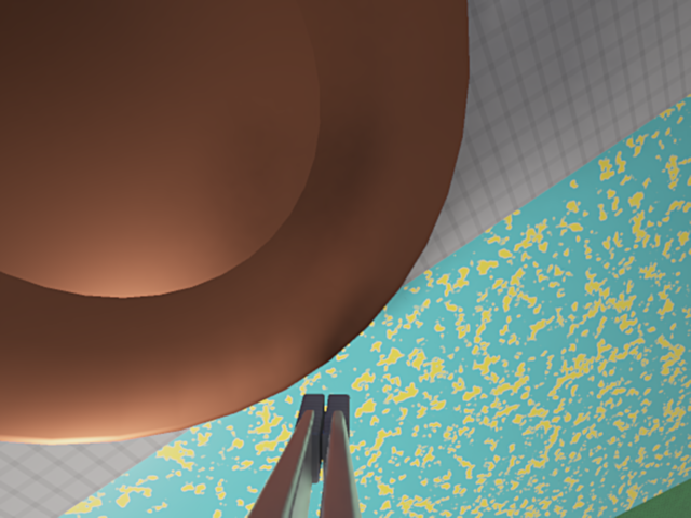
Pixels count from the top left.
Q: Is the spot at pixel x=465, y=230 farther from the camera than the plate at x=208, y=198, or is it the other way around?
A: spot at pixel x=465, y=230
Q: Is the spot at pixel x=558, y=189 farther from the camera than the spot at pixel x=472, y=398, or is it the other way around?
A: spot at pixel x=472, y=398
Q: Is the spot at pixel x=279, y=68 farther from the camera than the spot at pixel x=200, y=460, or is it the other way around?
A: spot at pixel x=200, y=460
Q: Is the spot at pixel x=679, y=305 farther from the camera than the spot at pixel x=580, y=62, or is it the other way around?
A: spot at pixel x=679, y=305
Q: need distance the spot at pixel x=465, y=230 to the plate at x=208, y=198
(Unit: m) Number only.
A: 0.120
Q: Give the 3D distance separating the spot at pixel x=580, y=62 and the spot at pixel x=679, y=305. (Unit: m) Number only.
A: 0.188
